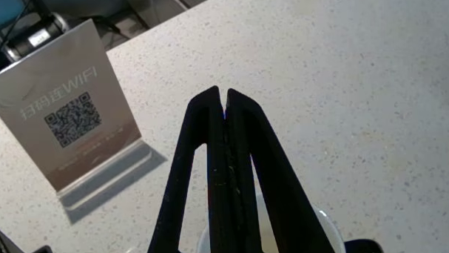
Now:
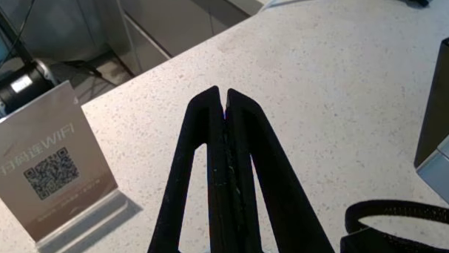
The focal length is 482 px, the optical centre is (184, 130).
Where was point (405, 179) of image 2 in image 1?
[448, 132]
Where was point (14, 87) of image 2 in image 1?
[32, 42]
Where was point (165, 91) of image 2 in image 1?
[190, 39]
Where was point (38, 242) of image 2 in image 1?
[59, 191]
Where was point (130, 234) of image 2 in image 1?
[154, 184]
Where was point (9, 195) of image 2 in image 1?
[30, 141]
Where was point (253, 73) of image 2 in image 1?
[283, 21]
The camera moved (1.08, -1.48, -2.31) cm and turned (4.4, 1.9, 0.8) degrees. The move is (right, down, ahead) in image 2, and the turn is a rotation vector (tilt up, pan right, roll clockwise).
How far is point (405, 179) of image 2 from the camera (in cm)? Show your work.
In image 1: (448, 132)
Lens distortion: small
Without the rotation = (448, 132) rotated by (-4.4, -1.9, -0.8) degrees = (429, 165)
Parallax in x = 429 - 405 = 24 px
Pixels from centre = 429 - 184 = 245 px
Depth = (focal length * move right - pixels from centre * move ahead) / parallax = (482 * 1.08 - 245 * (-2.31)) / 24 = (520.56 - (-565.95)) / 24 = 1086.51 / 24 = 45.3 cm
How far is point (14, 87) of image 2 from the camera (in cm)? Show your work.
In image 1: (32, 42)
Lens distortion: small
Without the rotation = (32, 42) rotated by (-4.4, -1.9, -0.8) degrees = (15, 81)
Parallax in y = 81 - 87 = -6 px, too small to triangulate
Depth by eye: about 126.9 cm
